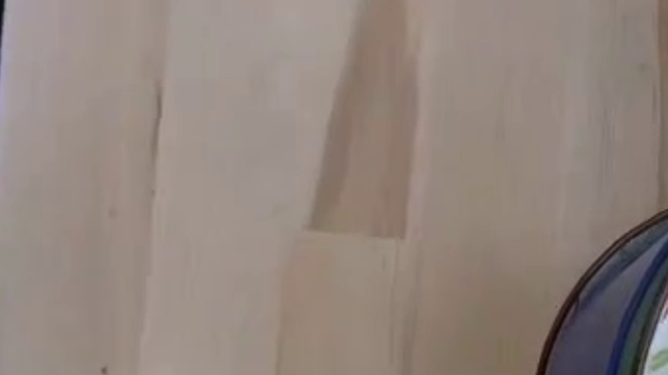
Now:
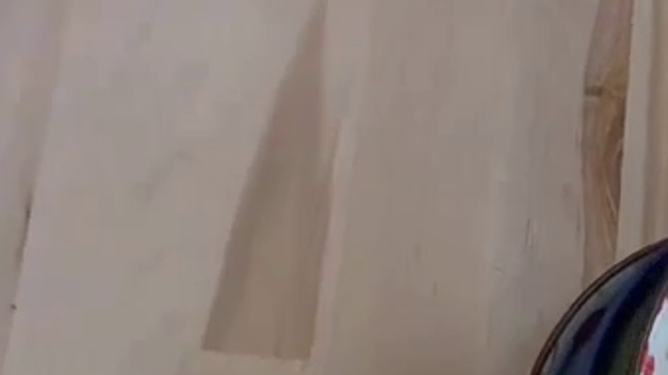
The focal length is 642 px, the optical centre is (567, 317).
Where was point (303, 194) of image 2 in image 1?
[391, 84]
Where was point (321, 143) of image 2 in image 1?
[406, 34]
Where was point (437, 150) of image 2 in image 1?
[516, 37]
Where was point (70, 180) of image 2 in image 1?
[189, 78]
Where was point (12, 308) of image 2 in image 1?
[150, 195]
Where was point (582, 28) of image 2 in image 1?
out of view
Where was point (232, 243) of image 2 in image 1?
[330, 132]
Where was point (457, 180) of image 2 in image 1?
[535, 66]
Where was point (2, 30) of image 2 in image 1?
out of view
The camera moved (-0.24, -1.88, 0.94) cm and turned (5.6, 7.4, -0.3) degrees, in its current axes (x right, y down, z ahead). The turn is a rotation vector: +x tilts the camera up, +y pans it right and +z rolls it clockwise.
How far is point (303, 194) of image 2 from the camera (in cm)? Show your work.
Match in image 1: (391, 84)
Lens distortion: small
Corrected for the turn = (391, 84) rotated by (-5.6, -7.4, 0.3) degrees = (306, 143)
Disparity in y = 143 - 194 = -51 px
Pixels from centre = 143 - 317 = -174 px
Depth = (focal length · move down - pixels from centre · move ahead) / disparity = (642 · (-1.88) - (-174) · 0.94) / (-51) = (-1206.96 - (-163.56)) / (-51) = -1043.4 / (-51) = 20.5 cm
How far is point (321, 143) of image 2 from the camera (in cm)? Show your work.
Match in image 1: (406, 34)
Lens distortion: small
Corrected for the turn = (406, 34) rotated by (-5.6, -7.4, 0.3) degrees = (324, 95)
Disparity in y = 95 - 143 = -48 px
Pixels from centre = 95 - 317 = -222 px
Depth = (focal length · move down - pixels from centre · move ahead) / disparity = (642 · (-1.88) - (-222) · 0.94) / (-48) = (-1206.96 - (-208.68)) / (-48) = -998.28 / (-48) = 20.8 cm
